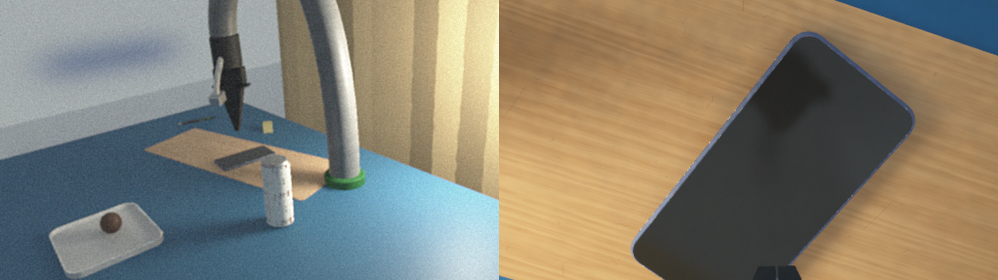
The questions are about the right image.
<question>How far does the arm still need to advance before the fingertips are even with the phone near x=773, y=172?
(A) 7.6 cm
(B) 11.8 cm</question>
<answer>A</answer>
